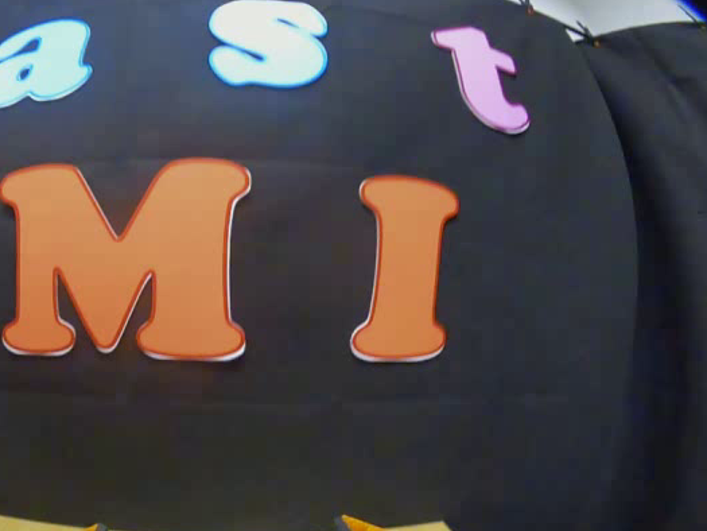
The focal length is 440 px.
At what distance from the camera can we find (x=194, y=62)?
21.75 inches

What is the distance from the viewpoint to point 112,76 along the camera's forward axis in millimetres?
518

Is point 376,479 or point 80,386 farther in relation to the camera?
point 376,479

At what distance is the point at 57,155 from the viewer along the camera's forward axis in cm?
48.8

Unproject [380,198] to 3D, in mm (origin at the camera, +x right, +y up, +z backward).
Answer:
(42, 106, -607)

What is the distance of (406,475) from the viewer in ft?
2.103

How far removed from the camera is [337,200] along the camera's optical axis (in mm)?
591

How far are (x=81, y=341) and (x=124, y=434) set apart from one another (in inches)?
6.79

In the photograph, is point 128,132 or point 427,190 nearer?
point 128,132

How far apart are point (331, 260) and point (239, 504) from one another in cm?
45.3

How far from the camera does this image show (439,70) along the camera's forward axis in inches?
26.03

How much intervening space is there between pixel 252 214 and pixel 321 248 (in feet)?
0.340

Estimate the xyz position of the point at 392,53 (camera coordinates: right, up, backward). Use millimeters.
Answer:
(97, 397, -641)

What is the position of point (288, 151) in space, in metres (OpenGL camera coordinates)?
(-0.078, 0.178, -0.575)

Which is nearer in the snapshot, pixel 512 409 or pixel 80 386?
pixel 80 386

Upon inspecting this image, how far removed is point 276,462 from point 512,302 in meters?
0.472

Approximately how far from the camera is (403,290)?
616 millimetres

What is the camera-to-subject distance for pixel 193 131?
21.34 inches

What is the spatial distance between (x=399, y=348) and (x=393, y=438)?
16.5 centimetres

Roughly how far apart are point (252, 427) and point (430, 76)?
0.689 m

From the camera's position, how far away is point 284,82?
1.918 ft
